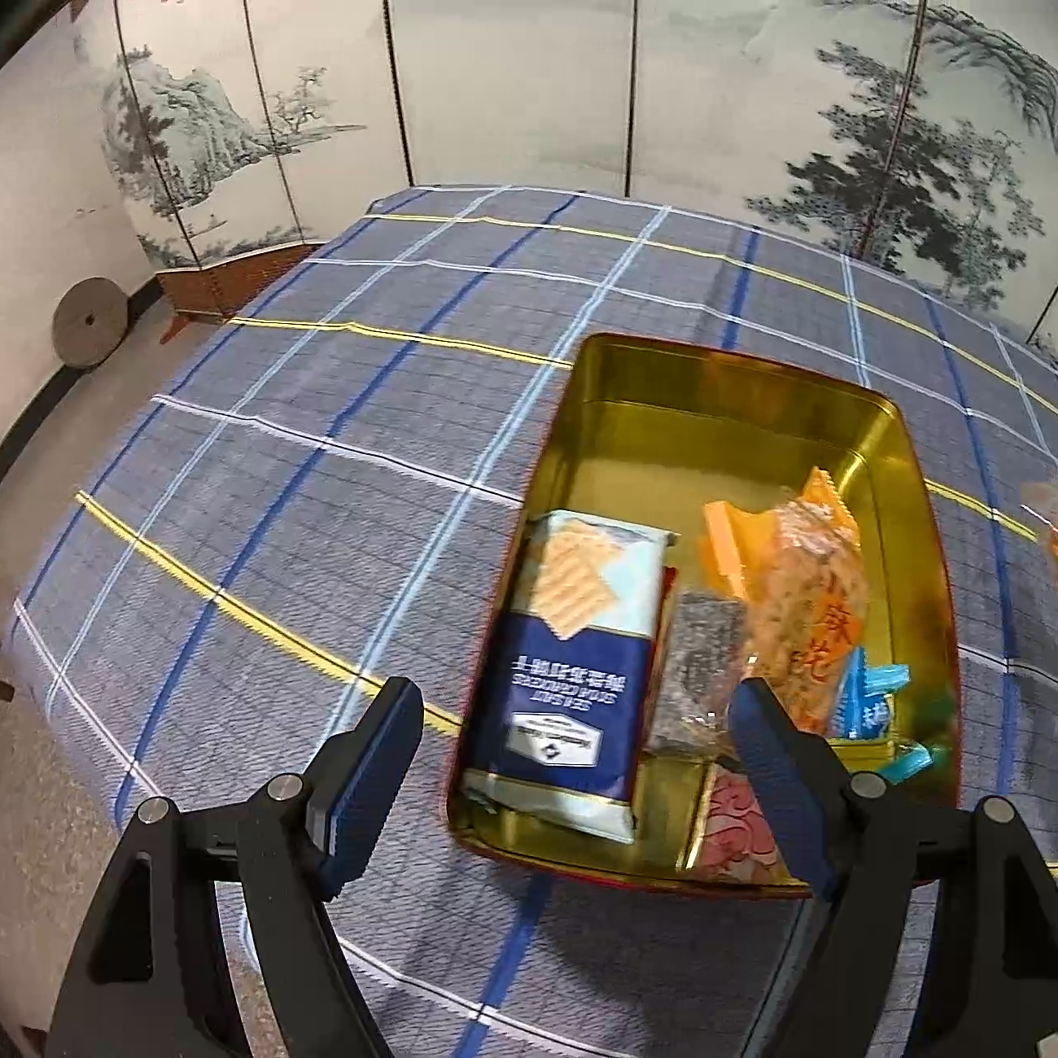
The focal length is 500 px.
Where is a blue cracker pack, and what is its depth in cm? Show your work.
Pixel: (557, 714)
Endpoints: (489, 655), (645, 686)
Size in pixels = √((645 − 489)² + (686 − 655)²) = 159 px
Actual size ≈ 5.6 cm
Depth = focal length × actual size / size in pixels = 500 × 5.6 / 159 = 17.6 cm
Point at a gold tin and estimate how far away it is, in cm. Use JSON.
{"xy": [661, 427], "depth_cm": 27.4}
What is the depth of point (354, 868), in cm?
6.7
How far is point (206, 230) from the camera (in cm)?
107.3
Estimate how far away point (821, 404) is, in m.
0.243
